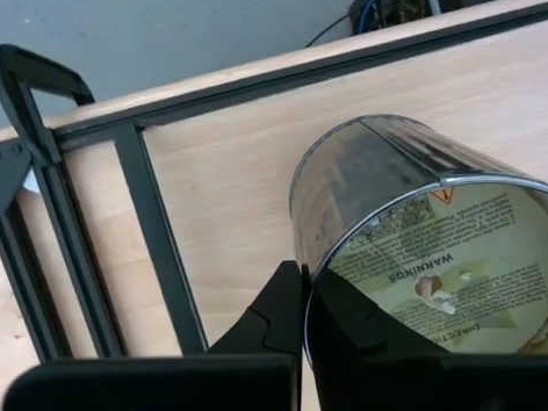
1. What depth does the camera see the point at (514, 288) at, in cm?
I'd estimate 12.3 cm.
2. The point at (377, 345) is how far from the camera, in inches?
Maybe 2.4 in.
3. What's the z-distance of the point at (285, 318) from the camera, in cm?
Roughly 7.0 cm from the viewpoint.
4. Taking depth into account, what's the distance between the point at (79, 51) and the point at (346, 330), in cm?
Close to 132.7 cm.
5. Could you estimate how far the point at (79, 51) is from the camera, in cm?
Its depth is about 113.3 cm.
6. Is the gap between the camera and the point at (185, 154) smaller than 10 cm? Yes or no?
No
